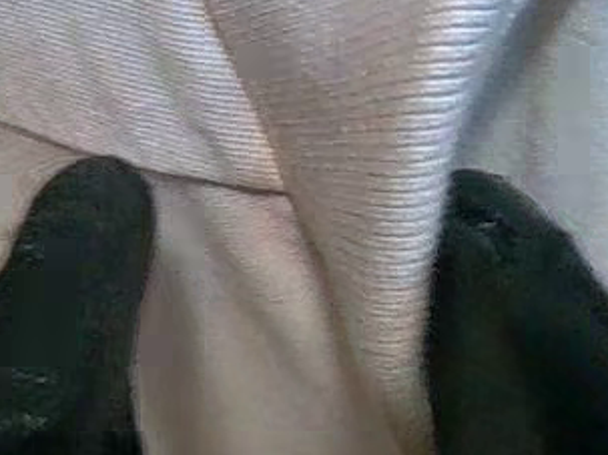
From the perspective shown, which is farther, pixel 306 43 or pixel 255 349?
pixel 255 349

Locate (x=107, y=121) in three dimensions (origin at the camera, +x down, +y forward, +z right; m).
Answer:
(-0.014, 0.109, -0.027)

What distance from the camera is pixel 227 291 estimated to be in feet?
0.383

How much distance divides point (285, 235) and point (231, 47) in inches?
0.99

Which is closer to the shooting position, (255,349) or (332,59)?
(332,59)

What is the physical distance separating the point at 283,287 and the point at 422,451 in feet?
0.103

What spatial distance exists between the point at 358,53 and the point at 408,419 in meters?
0.037

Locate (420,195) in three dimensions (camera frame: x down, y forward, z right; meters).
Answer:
(-0.003, 0.076, 0.010)

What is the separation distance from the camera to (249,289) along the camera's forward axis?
0.114 m

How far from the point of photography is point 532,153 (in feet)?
0.358

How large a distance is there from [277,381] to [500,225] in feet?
0.181

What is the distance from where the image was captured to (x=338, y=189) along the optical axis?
86mm

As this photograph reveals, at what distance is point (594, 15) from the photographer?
103mm

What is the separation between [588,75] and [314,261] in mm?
41

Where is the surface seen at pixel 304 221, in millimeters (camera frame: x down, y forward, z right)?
(-1, 100, 0)

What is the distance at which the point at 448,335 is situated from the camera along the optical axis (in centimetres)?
7.6

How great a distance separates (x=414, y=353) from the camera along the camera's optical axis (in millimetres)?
83

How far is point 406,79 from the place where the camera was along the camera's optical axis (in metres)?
0.075

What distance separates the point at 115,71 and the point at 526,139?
0.054 m

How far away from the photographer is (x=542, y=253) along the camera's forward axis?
0.071 metres
